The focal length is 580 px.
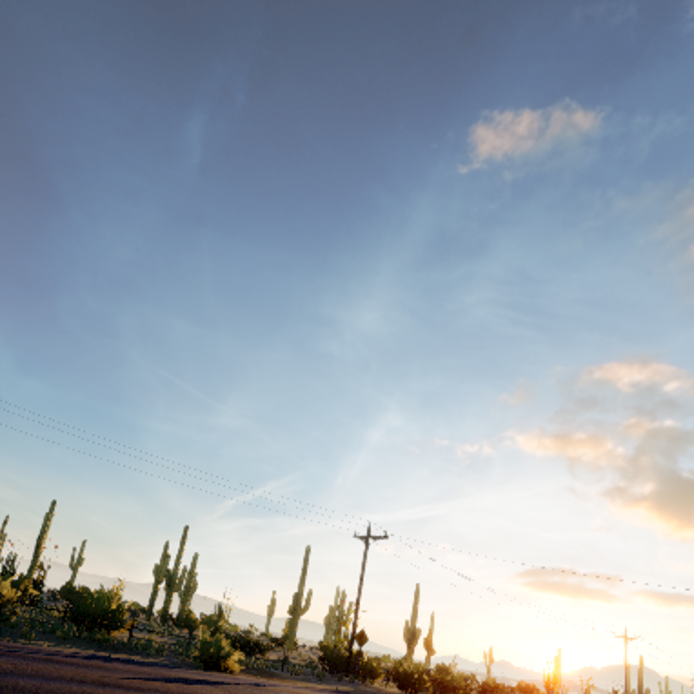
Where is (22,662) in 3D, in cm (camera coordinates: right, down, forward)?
(-665, 654, 1018)

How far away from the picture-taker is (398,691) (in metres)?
28.7

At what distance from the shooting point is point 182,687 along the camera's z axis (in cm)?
1178

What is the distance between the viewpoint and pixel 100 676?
1059cm

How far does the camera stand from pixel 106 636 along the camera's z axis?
59.3 ft

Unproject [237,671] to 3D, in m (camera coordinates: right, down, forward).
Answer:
(-3.86, 11.55, 18.48)

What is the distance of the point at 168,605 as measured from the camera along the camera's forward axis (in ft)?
131

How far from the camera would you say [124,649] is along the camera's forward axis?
17799 millimetres

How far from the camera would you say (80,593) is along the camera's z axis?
36469 millimetres

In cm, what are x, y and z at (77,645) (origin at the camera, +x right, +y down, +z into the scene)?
(-864, 970, 1623)

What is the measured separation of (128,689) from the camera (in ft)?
32.5

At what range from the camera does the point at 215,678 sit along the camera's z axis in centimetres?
1531
